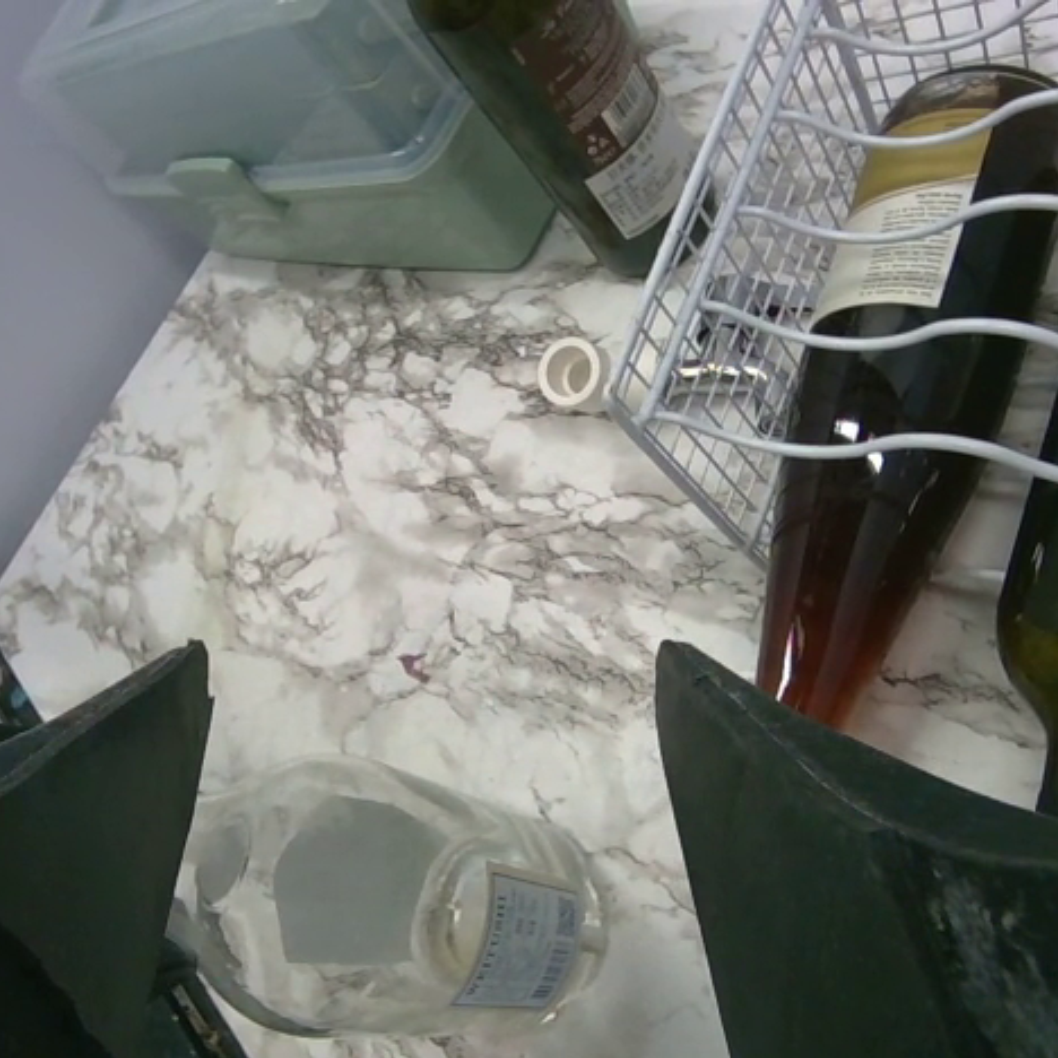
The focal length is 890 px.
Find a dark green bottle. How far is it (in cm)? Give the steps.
Pixel: (554, 68)
Endpoints: (514, 146), (638, 55)
Span in the image = √((638 - 514)² + (146 - 55)²) = 154 px
Real span ≈ 6.8 cm
Depth = focal length × real span / span in the image = 890 × 6.8 / 154 = 39.3 cm
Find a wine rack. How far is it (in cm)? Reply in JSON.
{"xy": [706, 378], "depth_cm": 42.6}
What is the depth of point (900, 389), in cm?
30.1
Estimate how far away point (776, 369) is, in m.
0.40
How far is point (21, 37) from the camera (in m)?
0.73
